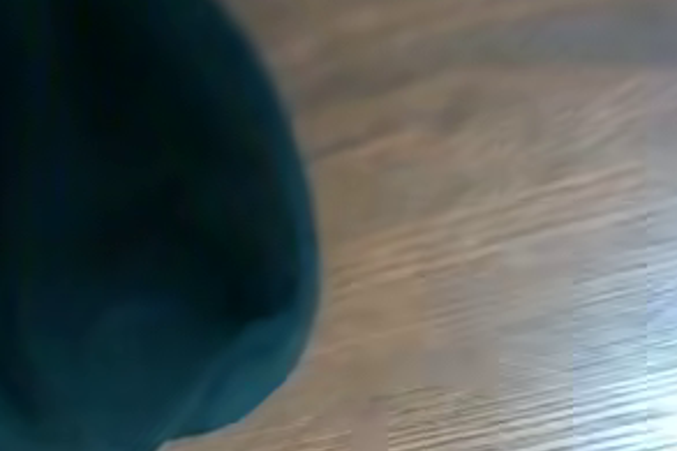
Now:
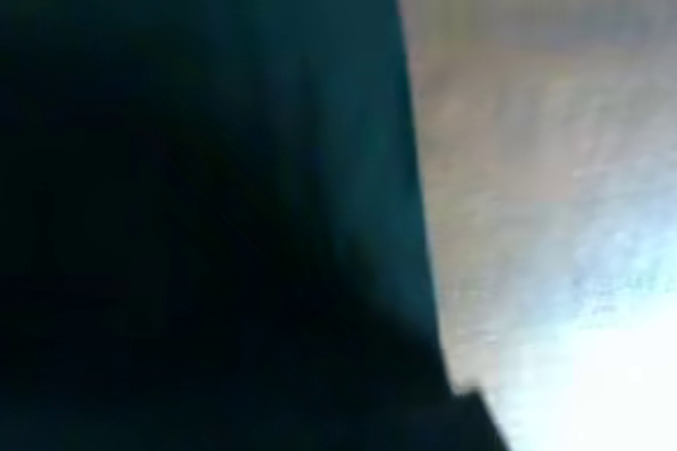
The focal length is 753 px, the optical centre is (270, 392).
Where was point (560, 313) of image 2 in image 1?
[619, 361]
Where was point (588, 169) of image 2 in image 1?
[632, 201]
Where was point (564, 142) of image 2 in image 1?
[603, 173]
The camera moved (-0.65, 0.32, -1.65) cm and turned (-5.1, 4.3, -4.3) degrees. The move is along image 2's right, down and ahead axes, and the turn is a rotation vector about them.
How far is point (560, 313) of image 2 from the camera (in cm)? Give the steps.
Match in image 1: (619, 361)
Lens distortion: small
With the camera's turn undone = (619, 361) rotated by (5.1, -4.3, 4.3) degrees = (558, 319)
Parallax in y = 319 - 313 = 6 px, too small to triangulate
Depth ~ 18.7 cm
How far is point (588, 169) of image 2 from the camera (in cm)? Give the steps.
Match in image 1: (632, 201)
Lens distortion: small
With the camera's turn undone = (632, 201) rotated by (5.1, -4.3, 4.3) degrees = (588, 161)
Parallax in y = 161 - 169 = -8 px, too small to triangulate
Depth ~ 17.2 cm
